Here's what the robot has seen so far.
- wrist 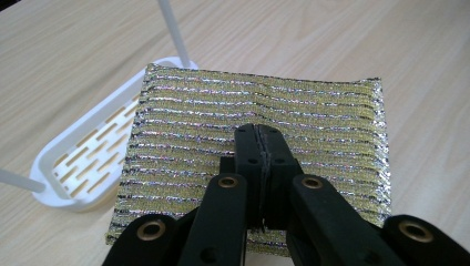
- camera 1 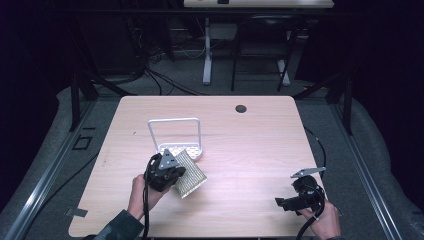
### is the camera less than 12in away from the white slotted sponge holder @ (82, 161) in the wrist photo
yes

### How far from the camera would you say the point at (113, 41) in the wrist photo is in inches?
Looks like 11.5in.

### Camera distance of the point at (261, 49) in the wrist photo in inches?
Depth: 10.4in.

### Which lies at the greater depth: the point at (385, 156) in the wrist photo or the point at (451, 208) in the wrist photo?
The point at (451, 208) in the wrist photo, I'd say.

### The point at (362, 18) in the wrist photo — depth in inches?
I'd say 10.7in.

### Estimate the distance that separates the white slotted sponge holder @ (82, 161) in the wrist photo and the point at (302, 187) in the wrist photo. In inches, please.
About 8.2in.

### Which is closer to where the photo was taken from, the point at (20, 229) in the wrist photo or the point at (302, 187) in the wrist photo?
The nearer one is the point at (302, 187) in the wrist photo.

